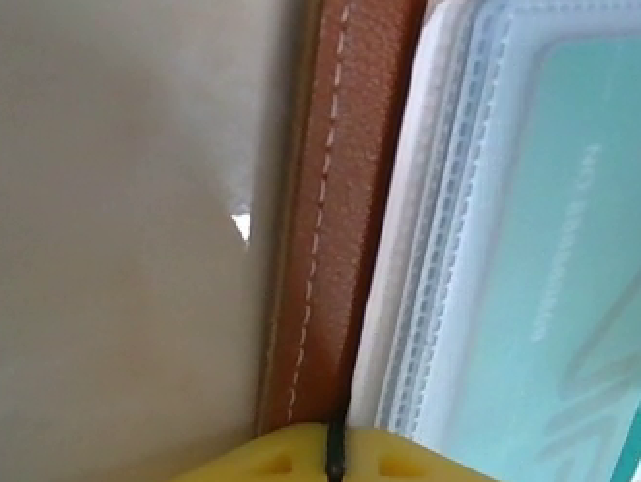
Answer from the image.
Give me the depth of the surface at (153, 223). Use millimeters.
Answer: approx. 70 mm
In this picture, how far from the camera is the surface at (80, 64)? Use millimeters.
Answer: approx. 60 mm
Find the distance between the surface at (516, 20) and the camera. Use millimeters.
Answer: approx. 71 mm
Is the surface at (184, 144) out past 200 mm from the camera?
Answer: no
